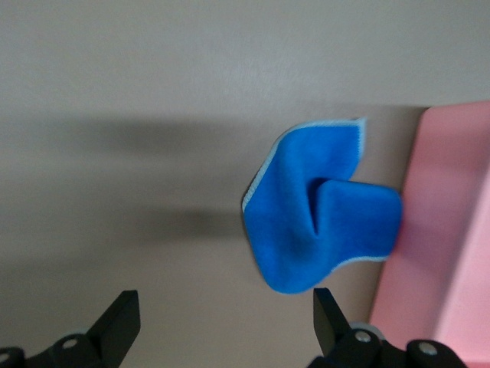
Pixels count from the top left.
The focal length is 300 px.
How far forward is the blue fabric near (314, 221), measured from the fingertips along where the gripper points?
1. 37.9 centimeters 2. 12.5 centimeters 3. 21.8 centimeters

2.

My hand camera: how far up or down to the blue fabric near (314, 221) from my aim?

1.0 centimeters up

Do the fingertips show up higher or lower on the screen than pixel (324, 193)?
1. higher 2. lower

2.

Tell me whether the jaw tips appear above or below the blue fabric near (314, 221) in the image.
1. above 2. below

2.

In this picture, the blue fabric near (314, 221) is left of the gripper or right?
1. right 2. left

1.

